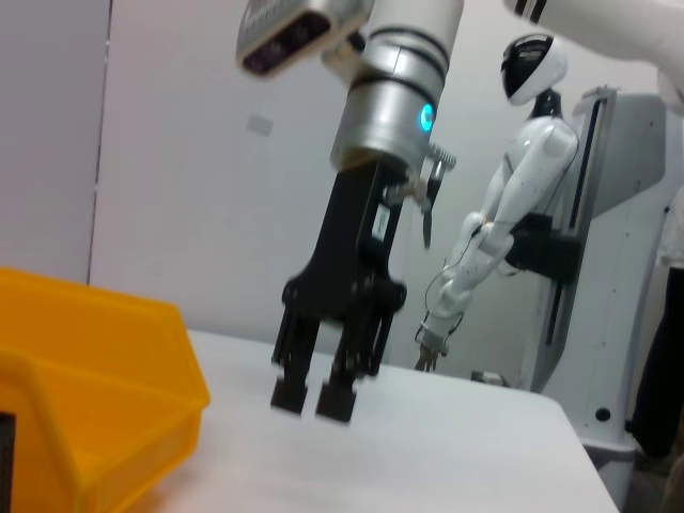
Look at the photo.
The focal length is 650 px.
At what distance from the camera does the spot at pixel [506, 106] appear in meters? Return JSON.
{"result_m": 2.47}
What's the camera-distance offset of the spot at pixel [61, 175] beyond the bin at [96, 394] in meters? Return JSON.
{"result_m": 0.31}
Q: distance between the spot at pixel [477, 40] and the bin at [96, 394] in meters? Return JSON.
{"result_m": 2.30}
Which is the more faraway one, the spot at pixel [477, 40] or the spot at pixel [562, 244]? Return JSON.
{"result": "spot at pixel [477, 40]"}
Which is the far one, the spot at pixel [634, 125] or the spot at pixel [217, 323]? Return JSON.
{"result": "spot at pixel [634, 125]"}
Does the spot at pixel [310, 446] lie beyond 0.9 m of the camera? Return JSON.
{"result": false}
